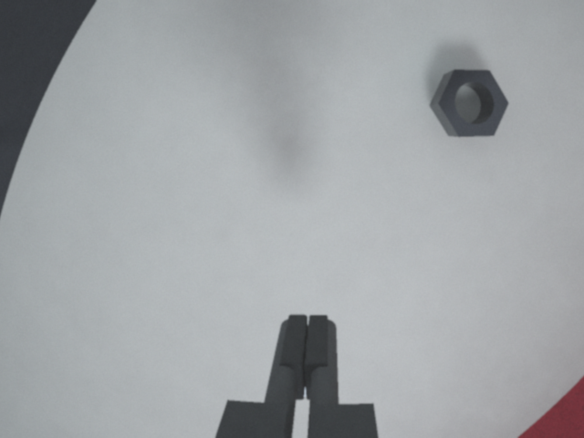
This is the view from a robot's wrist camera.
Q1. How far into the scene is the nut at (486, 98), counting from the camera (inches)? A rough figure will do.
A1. 7 inches

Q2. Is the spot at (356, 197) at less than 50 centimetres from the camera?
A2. yep

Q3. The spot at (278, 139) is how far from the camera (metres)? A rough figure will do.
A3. 0.22 metres

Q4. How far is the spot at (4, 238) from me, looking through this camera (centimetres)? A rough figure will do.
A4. 26 centimetres

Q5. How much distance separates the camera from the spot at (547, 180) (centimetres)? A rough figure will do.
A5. 20 centimetres

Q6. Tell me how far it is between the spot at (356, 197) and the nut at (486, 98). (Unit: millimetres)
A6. 101 millimetres

